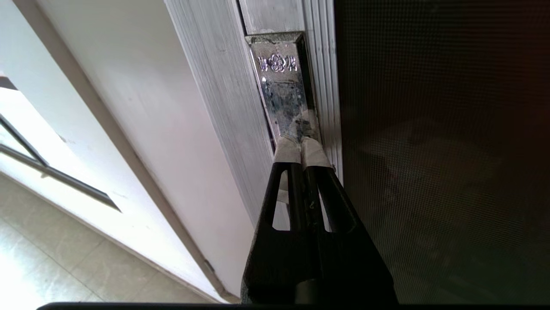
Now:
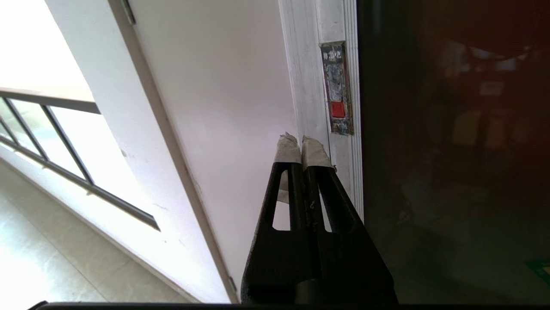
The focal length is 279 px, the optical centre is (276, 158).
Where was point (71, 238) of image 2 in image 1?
[36, 222]
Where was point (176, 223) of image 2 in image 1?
[139, 210]
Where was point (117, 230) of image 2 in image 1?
[84, 212]
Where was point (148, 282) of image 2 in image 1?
[126, 261]
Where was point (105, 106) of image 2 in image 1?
[23, 84]
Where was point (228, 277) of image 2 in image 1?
[204, 260]
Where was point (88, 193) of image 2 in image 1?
[43, 175]
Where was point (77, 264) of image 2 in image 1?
[46, 249]
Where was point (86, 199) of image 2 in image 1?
[42, 181]
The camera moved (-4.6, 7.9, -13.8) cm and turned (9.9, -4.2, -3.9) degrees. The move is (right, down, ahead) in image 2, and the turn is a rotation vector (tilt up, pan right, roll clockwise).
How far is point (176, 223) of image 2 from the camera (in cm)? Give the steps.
In image 1: (139, 210)
Lens distortion: small
Without the rotation = (139, 210) rotated by (-9.9, 4.2, 3.9) degrees = (153, 250)
Parallax in y = 250 − 223 = 27 px
Pixels from centre = 250 − 158 = 92 px
Depth = (focal length × move down − pixels from centre × move ahead) ÷ parallax = (279 × 7.9 − 92 × (-13.8)) ÷ 27 = (2204.1 − (-1269.6)) ÷ 27 = 3473.7 ÷ 27 = 128.7 cm
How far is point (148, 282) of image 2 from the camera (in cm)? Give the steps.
In image 1: (126, 261)
Lens distortion: small
Without the rotation = (126, 261) rotated by (-9.9, 4.2, 3.9) degrees = (132, 304)
Parallax in y = 304 − 282 = 22 px
Pixels from centre = 304 − 158 = 146 px
Depth = (focal length × move down − pixels from centre × move ahead) ÷ parallax = (279 × 7.9 − 146 × (-13.8)) ÷ 22 = (2204.1 − (-2014.8)) ÷ 22 = 4218.9 ÷ 22 = 191.8 cm
